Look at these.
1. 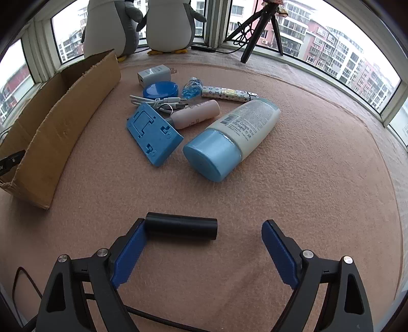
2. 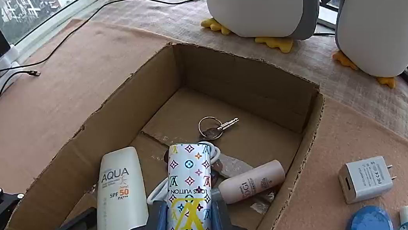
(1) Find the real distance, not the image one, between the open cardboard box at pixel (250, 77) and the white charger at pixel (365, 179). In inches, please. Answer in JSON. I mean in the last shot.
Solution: {"value_in": 6}
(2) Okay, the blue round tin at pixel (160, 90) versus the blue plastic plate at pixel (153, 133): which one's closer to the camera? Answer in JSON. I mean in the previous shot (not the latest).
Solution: {"value": "blue plastic plate"}
